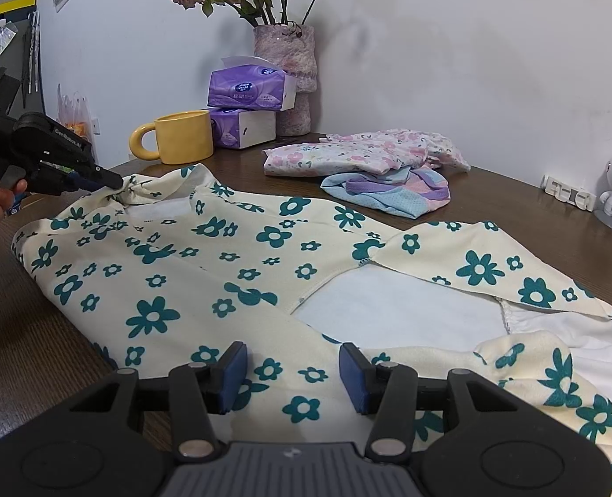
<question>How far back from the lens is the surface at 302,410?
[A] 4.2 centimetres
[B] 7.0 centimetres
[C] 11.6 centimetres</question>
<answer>[C]</answer>
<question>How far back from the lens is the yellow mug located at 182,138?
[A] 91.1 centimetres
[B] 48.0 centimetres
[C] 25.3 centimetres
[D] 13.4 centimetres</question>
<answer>[B]</answer>
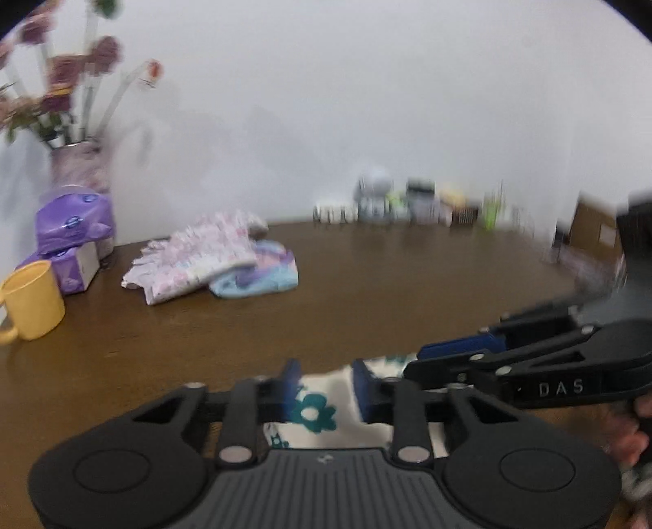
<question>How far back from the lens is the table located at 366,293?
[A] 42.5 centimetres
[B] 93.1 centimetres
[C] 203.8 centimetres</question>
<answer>[A]</answer>
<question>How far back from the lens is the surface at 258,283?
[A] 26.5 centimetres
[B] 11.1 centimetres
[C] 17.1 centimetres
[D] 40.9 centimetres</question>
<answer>[D]</answer>
